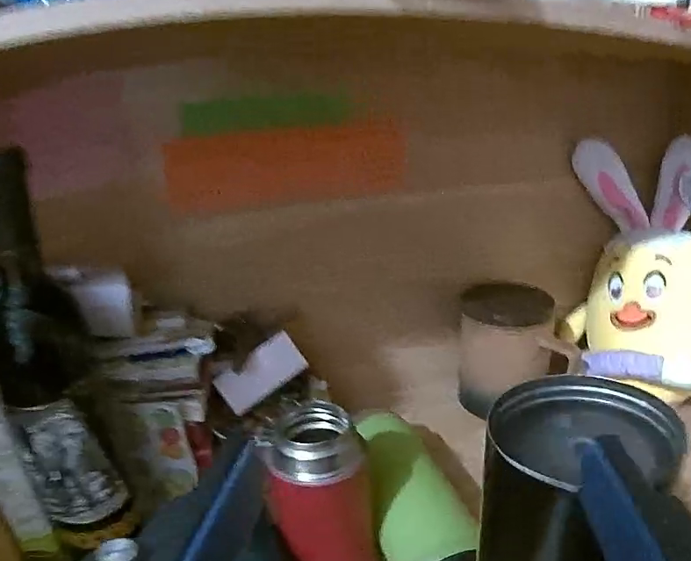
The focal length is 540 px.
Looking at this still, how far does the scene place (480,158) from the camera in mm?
489

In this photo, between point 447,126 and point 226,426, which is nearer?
point 226,426

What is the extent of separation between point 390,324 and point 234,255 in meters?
0.165

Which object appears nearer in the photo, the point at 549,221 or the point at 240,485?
the point at 240,485

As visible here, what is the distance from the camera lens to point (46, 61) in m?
0.264

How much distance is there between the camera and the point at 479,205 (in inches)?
19.87

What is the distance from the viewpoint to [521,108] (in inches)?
18.89

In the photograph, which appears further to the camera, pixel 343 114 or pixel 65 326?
pixel 343 114

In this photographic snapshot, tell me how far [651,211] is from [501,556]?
0.513m

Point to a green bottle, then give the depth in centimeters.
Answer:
(424, 520), 30.3 centimeters

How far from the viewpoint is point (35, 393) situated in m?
0.260

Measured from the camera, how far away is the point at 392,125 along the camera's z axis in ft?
1.511

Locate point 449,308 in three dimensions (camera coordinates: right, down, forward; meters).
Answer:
(0.103, 0.028, 0.533)

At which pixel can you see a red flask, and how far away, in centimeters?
(323,502), 28.4 centimeters

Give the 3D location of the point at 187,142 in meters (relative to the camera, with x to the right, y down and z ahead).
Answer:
(-0.133, -0.114, 0.426)

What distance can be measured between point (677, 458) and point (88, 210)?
44.7cm

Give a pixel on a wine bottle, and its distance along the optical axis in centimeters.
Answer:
(29, 344), 26.0 centimeters

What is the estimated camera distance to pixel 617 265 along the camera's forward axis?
18.95 inches

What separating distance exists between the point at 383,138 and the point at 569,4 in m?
0.242

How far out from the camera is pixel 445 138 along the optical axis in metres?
0.475
